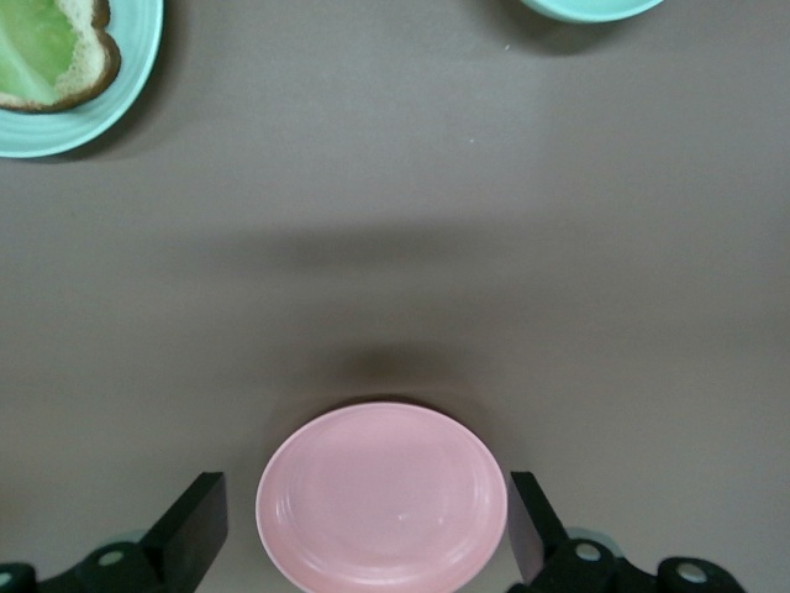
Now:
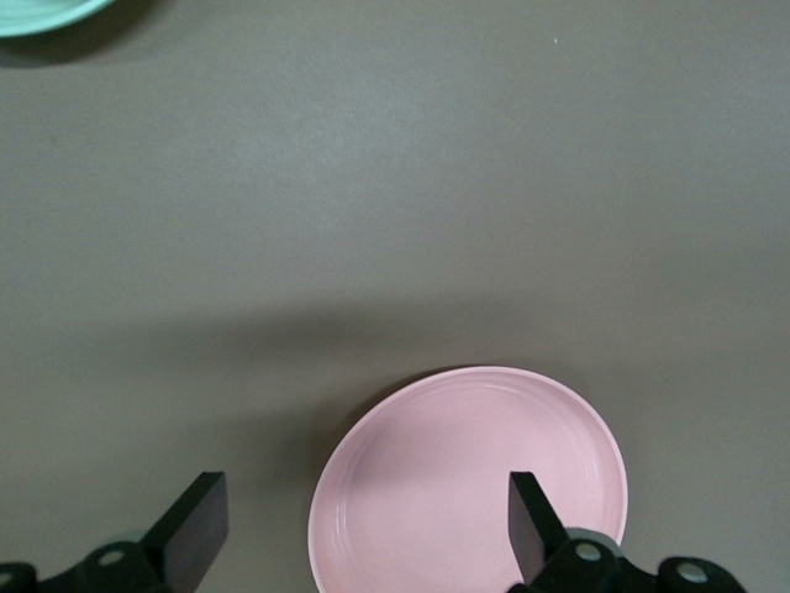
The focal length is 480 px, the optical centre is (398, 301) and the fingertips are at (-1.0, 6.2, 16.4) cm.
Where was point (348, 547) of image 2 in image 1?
[291, 516]
